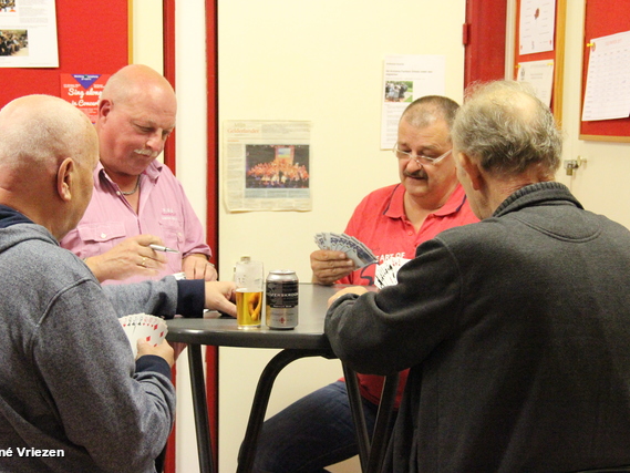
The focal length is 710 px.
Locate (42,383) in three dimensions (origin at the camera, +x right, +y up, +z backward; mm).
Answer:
(-462, -250, -1195)

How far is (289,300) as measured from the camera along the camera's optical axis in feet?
5.56

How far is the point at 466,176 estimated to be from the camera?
166 centimetres

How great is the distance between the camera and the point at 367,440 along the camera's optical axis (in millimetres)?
2189

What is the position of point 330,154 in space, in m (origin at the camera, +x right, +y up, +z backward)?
(0.07, 0.39, -3.32)

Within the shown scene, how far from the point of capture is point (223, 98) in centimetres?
325

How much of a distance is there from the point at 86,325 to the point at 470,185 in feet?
3.05

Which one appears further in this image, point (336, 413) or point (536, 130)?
point (336, 413)

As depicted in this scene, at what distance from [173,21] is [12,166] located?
200cm

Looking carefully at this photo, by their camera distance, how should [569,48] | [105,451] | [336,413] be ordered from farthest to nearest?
[569,48] → [336,413] → [105,451]

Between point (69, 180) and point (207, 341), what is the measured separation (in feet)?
1.71

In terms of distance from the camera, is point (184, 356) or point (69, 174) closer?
point (69, 174)

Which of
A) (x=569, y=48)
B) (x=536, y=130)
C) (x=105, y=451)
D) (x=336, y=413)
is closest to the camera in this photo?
(x=105, y=451)

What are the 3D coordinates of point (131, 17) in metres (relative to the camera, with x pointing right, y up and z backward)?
(-0.80, 0.96, -3.09)

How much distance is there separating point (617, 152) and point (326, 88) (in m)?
1.35

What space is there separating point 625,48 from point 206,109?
176cm

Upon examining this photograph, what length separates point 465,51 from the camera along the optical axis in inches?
133

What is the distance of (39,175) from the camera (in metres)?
1.33

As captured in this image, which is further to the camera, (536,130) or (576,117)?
(576,117)

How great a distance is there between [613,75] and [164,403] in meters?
1.93

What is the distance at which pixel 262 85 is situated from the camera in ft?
10.7

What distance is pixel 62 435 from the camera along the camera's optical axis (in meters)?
1.24

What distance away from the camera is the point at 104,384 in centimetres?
121
